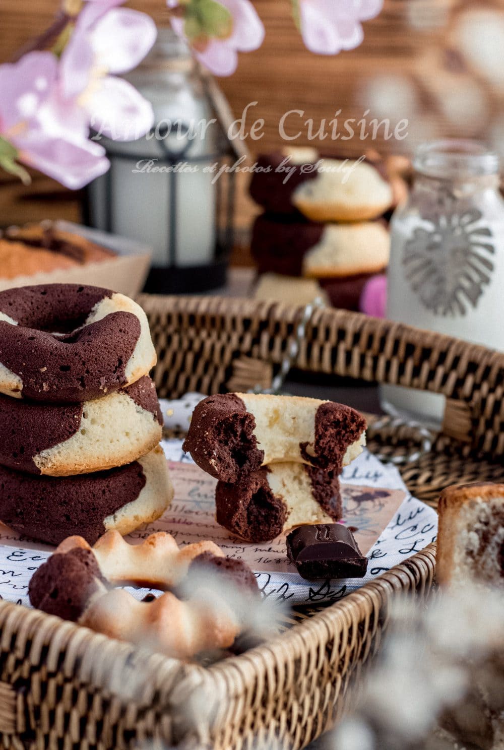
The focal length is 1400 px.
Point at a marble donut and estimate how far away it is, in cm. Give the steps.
Position in the image: (272, 433)
Edges: (187, 436), (364, 432)
Size in the image = sqrt((364 - 187)**2 + (436 - 432)**2) = 177 px
Physical size ~ 6.7 cm
Depth = focal length * physical size / size in the image = 1400 * 6.7 / 177 = 53.0 cm
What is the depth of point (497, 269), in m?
0.71
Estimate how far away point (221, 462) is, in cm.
52.6
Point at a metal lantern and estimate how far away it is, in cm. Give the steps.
Position in the image: (174, 175)
Edges: (170, 29), (174, 293)
Size in the image = sqrt((174 - 170)**2 + (293 - 29)**2) = 264 px
Physical size ~ 16.5 cm
Depth = focal length * physical size / size in the image = 1400 * 16.5 / 264 = 87.5 cm
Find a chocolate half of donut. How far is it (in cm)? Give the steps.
Position in the image: (272, 506)
Edges: (216, 512), (338, 490)
Size in the image = sqrt((338 - 216)**2 + (512 - 490)**2) = 124 px
Physical size ~ 4.8 cm
Depth = focal length * physical size / size in the image = 1400 * 4.8 / 124 = 54.2 cm
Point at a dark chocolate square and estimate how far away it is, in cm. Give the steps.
Position in the image: (325, 552)
Edges: (287, 540), (367, 563)
Size in the image = sqrt((367 - 287)**2 + (563 - 540)**2) = 83 px
Physical size ~ 3.0 cm
Depth = focal length * physical size / size in the image = 1400 * 3.0 / 83 = 50.6 cm
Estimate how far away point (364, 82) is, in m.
1.02
